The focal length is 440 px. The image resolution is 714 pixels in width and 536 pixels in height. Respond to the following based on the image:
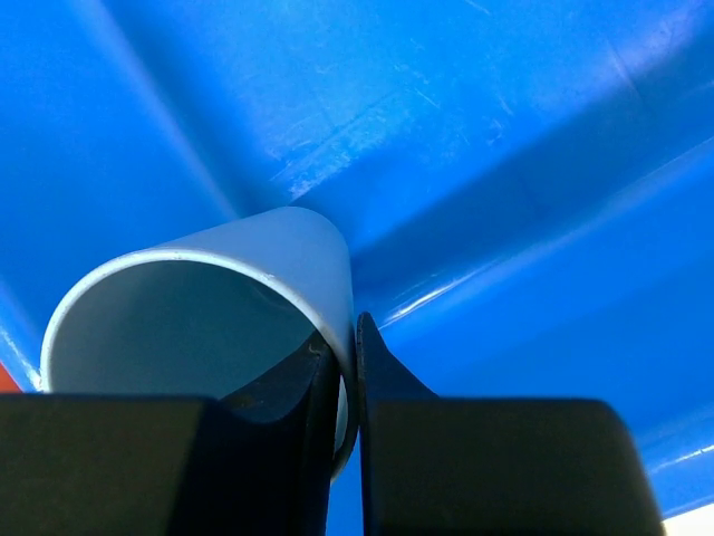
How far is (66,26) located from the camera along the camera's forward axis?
0.229 m

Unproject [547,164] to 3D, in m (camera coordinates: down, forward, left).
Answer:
(-0.053, 0.232, -0.096)

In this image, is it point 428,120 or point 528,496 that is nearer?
point 528,496

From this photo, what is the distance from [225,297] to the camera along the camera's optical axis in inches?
7.77

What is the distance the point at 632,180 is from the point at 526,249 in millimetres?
64

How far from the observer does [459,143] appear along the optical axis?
236 millimetres

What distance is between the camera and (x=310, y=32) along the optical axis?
0.773 ft

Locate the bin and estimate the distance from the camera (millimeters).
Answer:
(446,134), 236 millimeters

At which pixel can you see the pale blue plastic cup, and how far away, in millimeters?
(223, 289), 197 millimeters

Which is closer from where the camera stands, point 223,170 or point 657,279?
point 657,279

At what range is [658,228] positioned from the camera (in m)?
0.211

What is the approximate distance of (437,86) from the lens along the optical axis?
0.231 m

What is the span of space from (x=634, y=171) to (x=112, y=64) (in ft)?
0.945

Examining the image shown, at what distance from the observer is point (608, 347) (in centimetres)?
17.4

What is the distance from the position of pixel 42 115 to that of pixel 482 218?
0.729 ft

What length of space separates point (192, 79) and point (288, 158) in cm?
7.1

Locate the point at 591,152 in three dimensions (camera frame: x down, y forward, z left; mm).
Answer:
(-59, 227, -117)

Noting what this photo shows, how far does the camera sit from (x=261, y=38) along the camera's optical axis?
0.240 m

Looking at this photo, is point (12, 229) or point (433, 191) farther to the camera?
point (433, 191)
